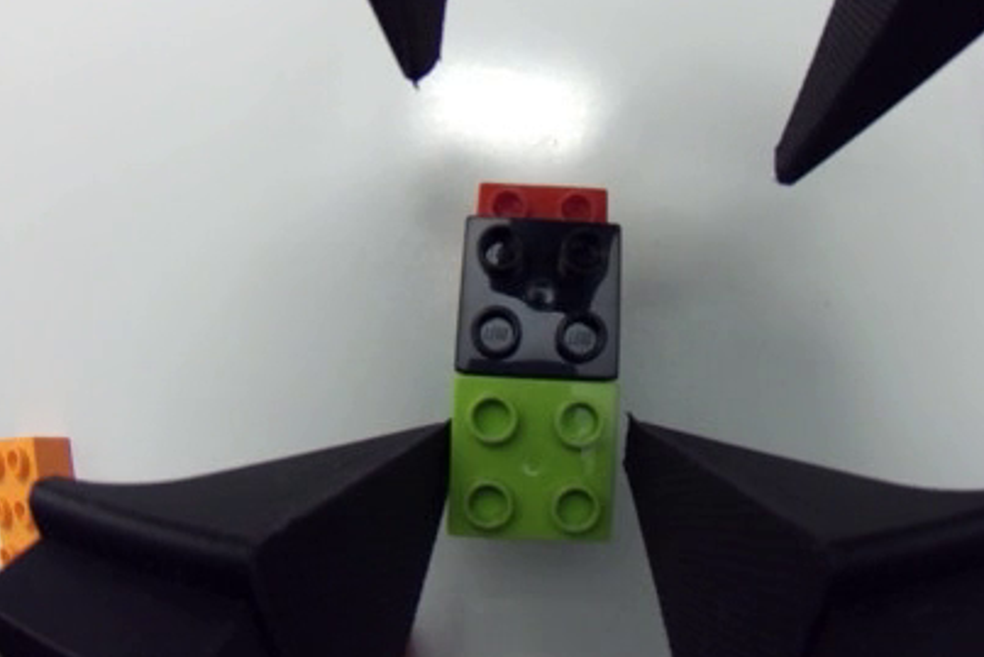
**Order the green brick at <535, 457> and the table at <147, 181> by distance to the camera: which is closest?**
The green brick.

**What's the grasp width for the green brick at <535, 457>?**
0.028 m.

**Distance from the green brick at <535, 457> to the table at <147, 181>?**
0.157 m.

